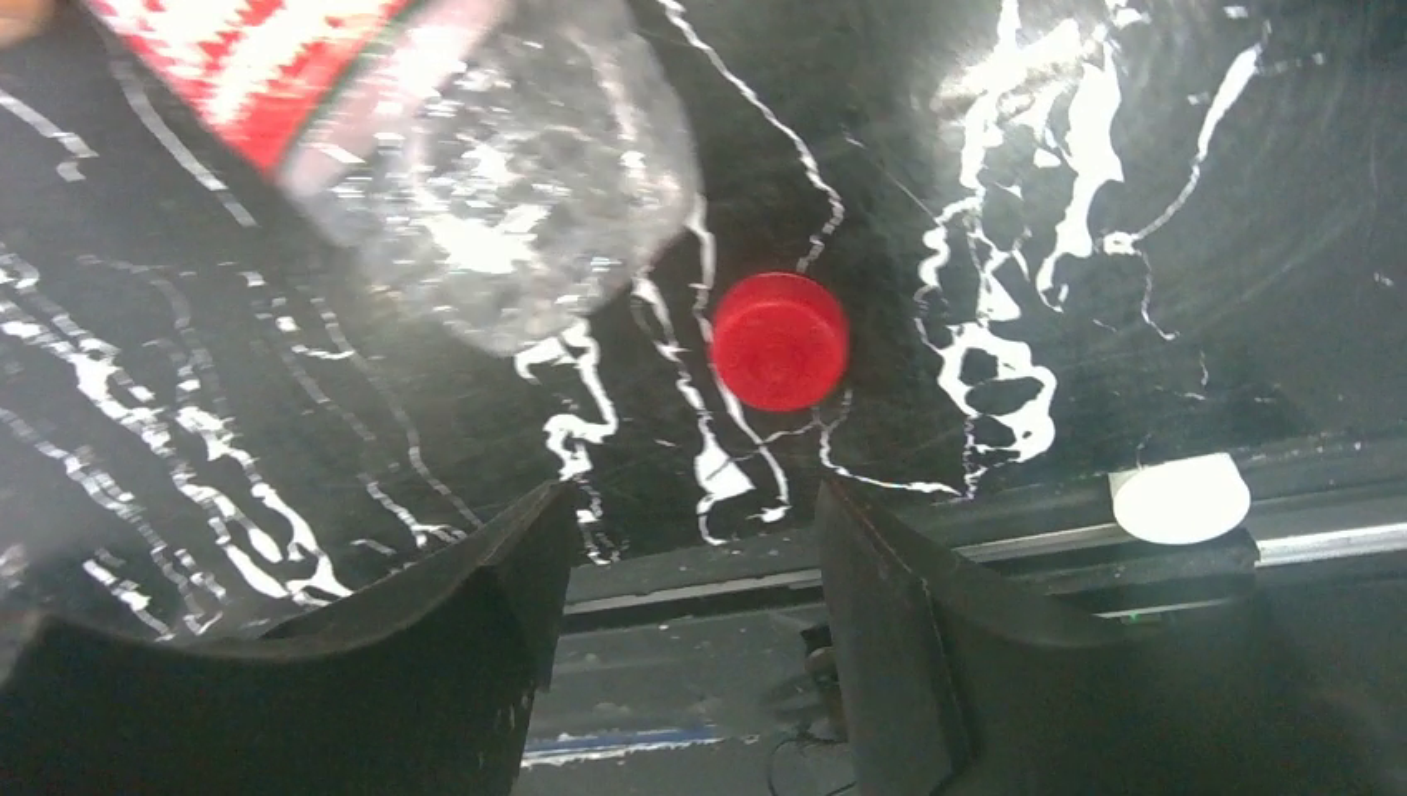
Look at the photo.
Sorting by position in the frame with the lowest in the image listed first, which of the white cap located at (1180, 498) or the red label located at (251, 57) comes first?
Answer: the white cap
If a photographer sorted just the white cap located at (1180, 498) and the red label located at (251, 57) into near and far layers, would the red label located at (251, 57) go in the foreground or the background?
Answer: the foreground
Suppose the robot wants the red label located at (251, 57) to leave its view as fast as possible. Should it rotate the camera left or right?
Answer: right
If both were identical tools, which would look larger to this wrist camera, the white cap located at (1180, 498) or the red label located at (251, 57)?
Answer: the red label
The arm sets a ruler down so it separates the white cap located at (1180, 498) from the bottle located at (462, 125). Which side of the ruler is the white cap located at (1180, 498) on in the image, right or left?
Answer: right
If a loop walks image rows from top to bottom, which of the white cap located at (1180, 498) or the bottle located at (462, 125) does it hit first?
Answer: the bottle
